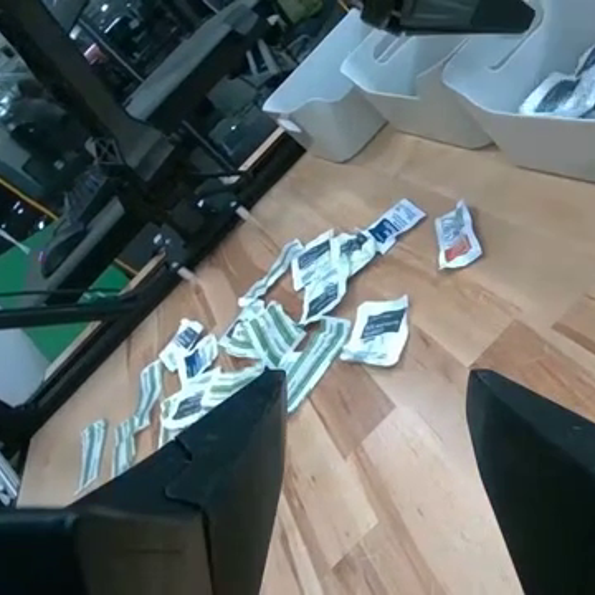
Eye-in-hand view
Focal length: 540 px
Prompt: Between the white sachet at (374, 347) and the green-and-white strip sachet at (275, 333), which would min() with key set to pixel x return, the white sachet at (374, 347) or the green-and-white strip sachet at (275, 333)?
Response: the green-and-white strip sachet

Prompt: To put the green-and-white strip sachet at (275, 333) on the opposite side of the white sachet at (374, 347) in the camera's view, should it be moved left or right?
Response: right

